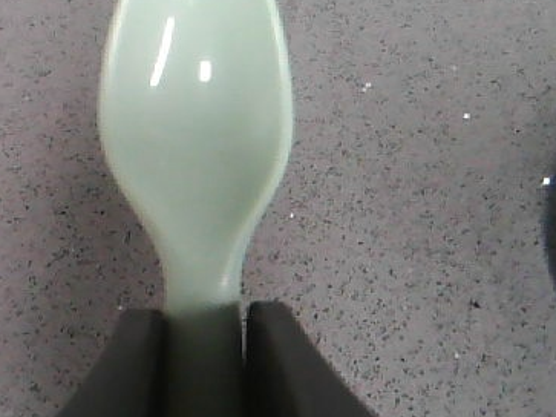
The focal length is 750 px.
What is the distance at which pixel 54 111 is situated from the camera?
409 mm

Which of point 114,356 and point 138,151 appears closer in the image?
point 114,356

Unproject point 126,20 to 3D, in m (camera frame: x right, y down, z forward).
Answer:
(-0.029, -0.036, 0.141)

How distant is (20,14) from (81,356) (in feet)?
0.701

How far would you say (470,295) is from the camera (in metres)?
0.396

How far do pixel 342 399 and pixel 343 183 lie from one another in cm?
32.8

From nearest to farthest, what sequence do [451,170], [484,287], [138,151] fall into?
[138,151] < [484,287] < [451,170]

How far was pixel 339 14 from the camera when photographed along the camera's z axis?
0.467m

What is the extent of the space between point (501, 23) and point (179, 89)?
1.259 feet

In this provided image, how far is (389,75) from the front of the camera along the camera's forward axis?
0.451 metres

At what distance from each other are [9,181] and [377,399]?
21.5cm

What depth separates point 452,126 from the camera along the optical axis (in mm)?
440

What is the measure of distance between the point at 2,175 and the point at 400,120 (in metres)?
0.224

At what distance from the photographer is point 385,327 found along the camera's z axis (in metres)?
0.382

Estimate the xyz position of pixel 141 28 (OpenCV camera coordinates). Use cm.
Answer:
(-2.6, -3.5, 14.1)

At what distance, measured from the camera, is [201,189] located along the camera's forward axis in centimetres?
13.3

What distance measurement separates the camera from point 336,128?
1.410 feet

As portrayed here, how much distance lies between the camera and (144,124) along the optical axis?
136 millimetres

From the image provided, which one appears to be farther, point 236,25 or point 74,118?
point 74,118

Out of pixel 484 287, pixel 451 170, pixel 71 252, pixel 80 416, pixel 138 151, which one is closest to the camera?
pixel 80 416

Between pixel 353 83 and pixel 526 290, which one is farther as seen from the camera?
pixel 353 83

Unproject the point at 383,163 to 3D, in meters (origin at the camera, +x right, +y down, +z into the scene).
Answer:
(0.058, -0.025, 0.423)

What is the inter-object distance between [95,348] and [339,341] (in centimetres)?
11.7
